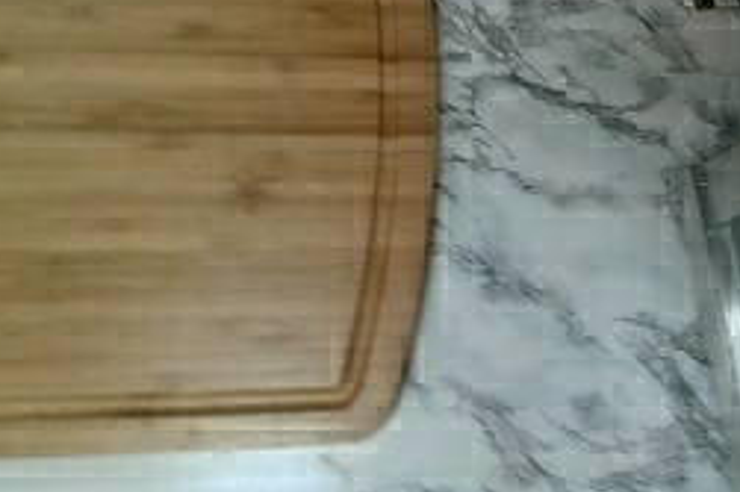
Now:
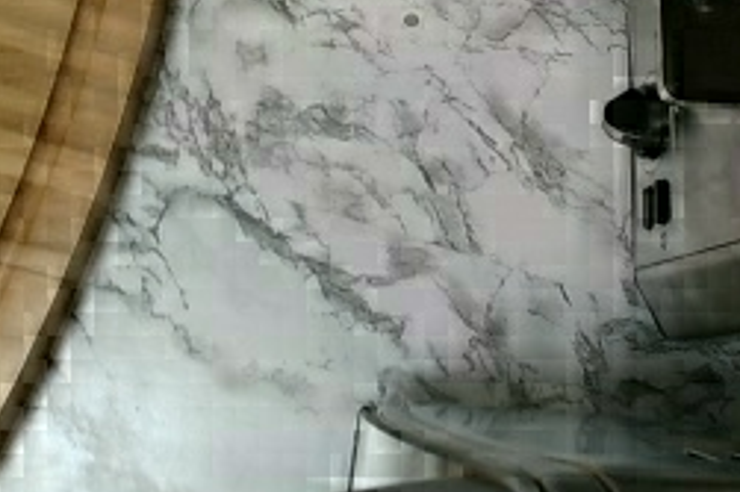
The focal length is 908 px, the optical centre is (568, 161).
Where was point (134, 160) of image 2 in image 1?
[440, 64]
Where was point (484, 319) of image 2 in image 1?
[722, 116]
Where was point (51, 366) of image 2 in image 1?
[436, 224]
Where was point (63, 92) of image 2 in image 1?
[385, 23]
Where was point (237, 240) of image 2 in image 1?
[531, 103]
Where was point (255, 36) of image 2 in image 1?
out of view
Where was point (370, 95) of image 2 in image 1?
out of view
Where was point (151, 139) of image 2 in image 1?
[446, 47]
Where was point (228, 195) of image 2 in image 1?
[513, 73]
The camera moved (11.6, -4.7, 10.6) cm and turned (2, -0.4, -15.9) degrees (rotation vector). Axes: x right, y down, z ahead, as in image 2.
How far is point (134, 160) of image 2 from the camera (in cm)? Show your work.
Same point in image 1: (440, 64)
Lens distortion: small
Corrected for the turn = (440, 64) rotated by (-2, 0.4, 15.9) degrees = (474, 65)
Shift in x = 474 - 134 = 340 px
Pixels from centre = 474 - 568 = -94 px
Depth = (focal length * move right - pixels from centre * move ahead) / shift = (908 * 11.6 - (-94) * 10.6) / 340 = (10532.8 - (-996.4)) / 340 = 11529.2 / 340 = 33.9 cm
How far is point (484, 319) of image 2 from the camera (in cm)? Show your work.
Same point in image 1: (722, 116)
Lens distortion: small
Corrected for the turn = (722, 116) rotated by (-2, 0.4, 15.9) degrees = (730, 192)
Shift in x = 730 - 484 = 246 px
Pixels from centre = 730 - 568 = 162 px
Depth = (focal length * move right - pixels from centre * move ahead) / shift = (908 * 11.6 - 162 * 10.6) / 246 = (10532.8 - 1717.2) / 246 = 8815.6 / 246 = 35.8 cm
